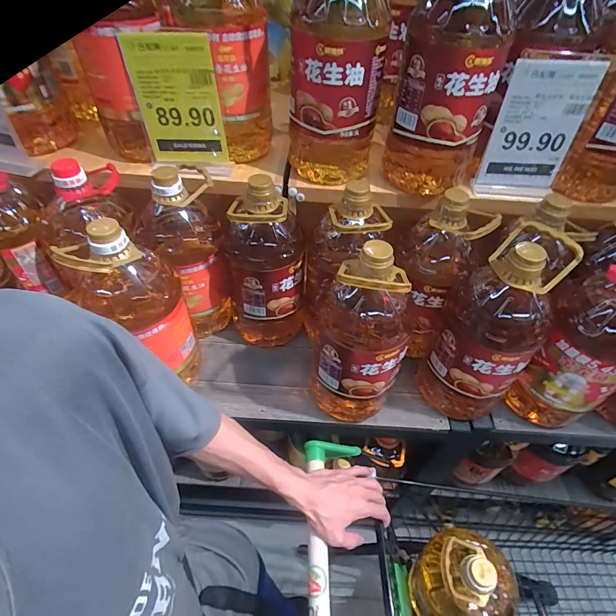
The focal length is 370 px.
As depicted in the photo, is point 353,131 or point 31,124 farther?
point 31,124

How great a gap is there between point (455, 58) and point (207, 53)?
0.37m

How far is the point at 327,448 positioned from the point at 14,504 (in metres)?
0.47

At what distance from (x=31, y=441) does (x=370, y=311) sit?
17.67 inches

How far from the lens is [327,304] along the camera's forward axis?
0.56 meters

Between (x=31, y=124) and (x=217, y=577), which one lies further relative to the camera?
(x=31, y=124)

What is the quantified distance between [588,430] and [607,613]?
0.48 meters

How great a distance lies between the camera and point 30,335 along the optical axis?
191 mm

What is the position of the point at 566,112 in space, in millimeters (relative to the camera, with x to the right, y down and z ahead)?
(439, -332, 635)

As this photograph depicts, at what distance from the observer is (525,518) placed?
3.965ft

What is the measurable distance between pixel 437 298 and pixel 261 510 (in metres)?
1.00

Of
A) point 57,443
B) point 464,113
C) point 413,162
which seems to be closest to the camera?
point 57,443

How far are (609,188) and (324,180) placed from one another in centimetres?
53.7

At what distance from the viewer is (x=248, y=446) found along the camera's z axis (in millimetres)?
482

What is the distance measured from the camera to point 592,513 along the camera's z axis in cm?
109.2

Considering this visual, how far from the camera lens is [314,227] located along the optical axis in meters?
0.74

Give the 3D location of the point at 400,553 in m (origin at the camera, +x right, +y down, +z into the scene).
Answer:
(0.229, 0.610, 0.928)

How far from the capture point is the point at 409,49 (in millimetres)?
599

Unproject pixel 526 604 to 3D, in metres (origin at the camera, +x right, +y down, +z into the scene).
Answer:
(0.501, 0.680, 0.855)

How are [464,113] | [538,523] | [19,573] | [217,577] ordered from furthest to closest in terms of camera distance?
[538,523] > [464,113] > [217,577] > [19,573]

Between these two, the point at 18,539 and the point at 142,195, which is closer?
the point at 18,539

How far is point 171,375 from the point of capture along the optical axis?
0.35 metres

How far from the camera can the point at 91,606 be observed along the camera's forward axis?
8.05 inches
